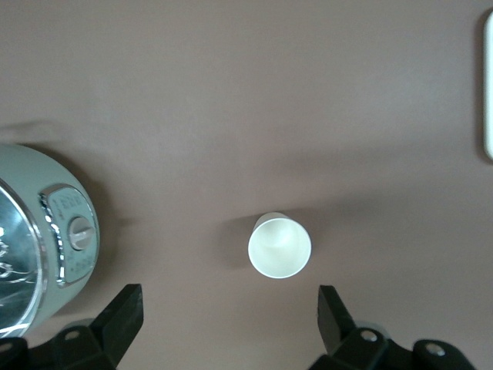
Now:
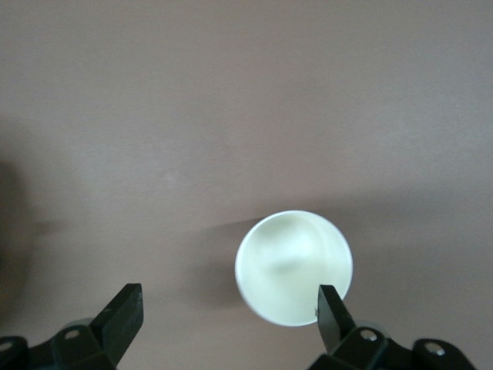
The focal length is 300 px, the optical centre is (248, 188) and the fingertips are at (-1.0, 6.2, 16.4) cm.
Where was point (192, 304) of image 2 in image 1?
[219, 266]
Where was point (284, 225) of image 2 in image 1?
[276, 224]
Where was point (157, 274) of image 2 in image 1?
[196, 250]
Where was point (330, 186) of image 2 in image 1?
[307, 194]
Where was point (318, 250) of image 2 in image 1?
[295, 241]
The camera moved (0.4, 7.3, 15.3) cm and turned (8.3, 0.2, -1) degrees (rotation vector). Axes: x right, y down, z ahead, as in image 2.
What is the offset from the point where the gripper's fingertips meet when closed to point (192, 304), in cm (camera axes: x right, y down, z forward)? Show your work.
In image 1: (219, 266)
Lens distortion: small
Without the rotation = (219, 266) rotated by (-8.3, -0.2, 1) degrees = (215, 314)
Disparity in x = 215 − 192 = 23 px
Pixels from centre = 215 − 248 = -33 px
Depth = (focal length × move right − pixels from centre × move ahead) / disparity = (300 × 0.4 − (-33) × 15.3) / 23 = (120 − (-504.9)) / 23 = 624.9 / 23 = 27.2 cm
Right of the camera = (x − centre x) × depth / focal length = (192 − 248) × 27.2 / 300 = -5.1 cm
Down from the camera = (y − centre y) × depth / focal length = (304 − 188) × 27.2 / 300 = 10.5 cm
From the fingertips = (right, down, depth) − fingertips = (-5.1, 10.5, 27.2) − (-1.0, 6.2, 16.4) = (-4.1, 4.3, 10.8) cm
Between the fingers? no
